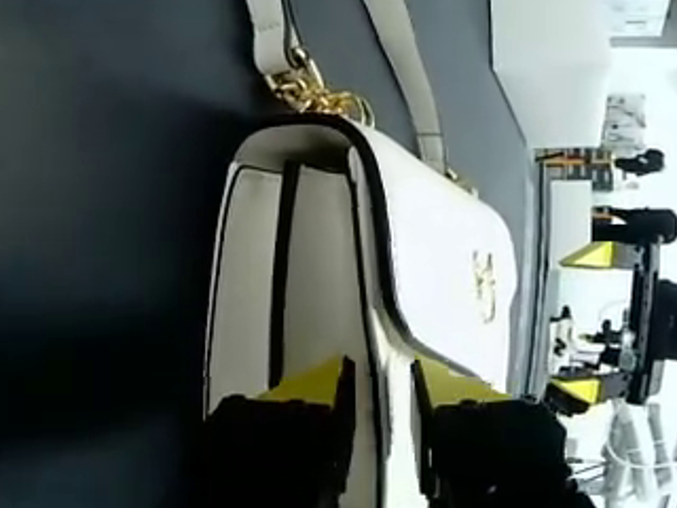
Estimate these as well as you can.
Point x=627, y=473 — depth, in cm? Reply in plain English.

Measured from the camera, point x=627, y=473 is 125.6 cm away.

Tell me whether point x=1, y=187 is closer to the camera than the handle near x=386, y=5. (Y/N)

Y.

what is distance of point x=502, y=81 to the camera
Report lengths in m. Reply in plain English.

The depth of point x=502, y=81 is 0.504 m.

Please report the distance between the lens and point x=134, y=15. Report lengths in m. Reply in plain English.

Point x=134, y=15 lies at roughly 0.100 m from the camera.

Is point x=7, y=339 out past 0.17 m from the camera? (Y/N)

N.

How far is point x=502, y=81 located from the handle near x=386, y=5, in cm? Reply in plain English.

Going straight from point x=502, y=81 to the handle near x=386, y=5 covers 35.6 cm.

